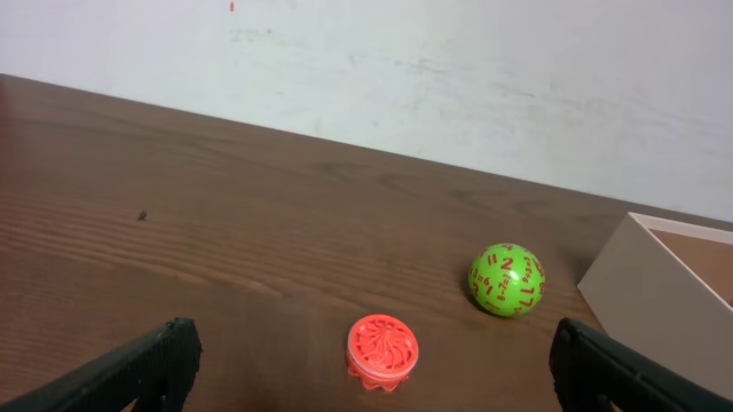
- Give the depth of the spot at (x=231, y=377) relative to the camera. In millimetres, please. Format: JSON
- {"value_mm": 247}
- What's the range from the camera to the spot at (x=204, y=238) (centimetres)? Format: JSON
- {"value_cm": 35.4}
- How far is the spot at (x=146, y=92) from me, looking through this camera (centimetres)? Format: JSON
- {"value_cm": 55.4}
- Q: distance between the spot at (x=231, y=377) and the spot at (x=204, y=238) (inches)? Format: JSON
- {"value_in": 5.9}
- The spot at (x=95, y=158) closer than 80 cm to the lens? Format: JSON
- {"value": true}
